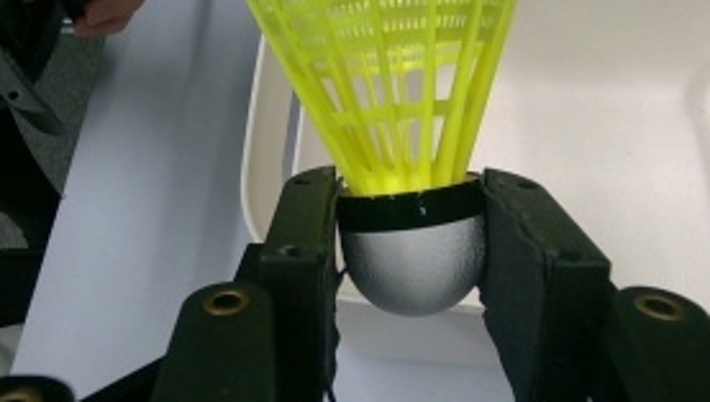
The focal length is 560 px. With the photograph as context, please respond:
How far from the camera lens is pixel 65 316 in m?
0.302

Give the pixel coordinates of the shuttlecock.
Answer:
(393,57)

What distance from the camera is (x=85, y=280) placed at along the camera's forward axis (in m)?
0.309

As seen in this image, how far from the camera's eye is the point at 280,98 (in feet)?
0.631

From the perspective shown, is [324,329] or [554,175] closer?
[324,329]

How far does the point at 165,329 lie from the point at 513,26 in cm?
25.0

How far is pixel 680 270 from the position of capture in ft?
0.947

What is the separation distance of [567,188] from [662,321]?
259mm

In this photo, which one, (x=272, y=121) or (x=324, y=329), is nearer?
(x=324, y=329)

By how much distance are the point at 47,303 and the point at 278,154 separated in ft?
0.651

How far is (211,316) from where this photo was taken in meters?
0.068

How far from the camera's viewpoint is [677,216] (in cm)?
30.0

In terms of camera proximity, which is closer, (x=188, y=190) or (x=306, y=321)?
(x=306, y=321)

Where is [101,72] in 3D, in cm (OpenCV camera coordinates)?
(-16.8, -8.5, 36.4)

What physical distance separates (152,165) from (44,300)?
9.5cm

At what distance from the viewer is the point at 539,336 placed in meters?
0.075

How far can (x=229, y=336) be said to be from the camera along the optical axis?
0.210ft

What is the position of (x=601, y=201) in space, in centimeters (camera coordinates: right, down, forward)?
(13.5, 0.0, 30.7)
